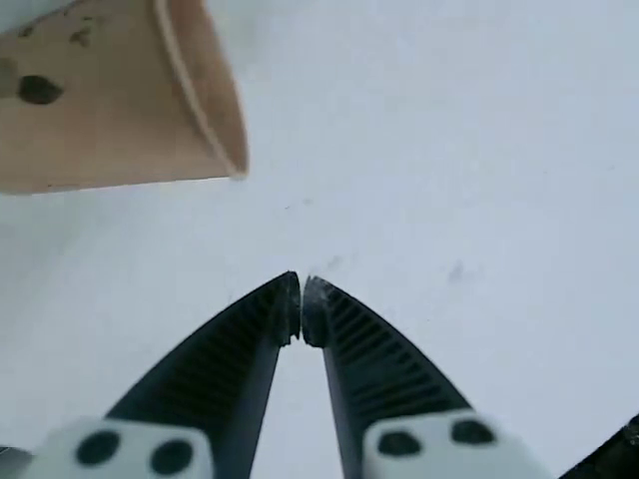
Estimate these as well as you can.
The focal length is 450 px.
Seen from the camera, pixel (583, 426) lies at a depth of 37.0 centimetres.
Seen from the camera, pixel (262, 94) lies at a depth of 22.3 centimetres.
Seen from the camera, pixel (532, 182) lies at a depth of 26.9 centimetres.
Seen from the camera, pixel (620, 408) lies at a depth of 36.9 centimetres.
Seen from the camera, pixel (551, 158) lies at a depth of 26.5 centimetres.
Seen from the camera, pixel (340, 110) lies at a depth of 23.3 centimetres.
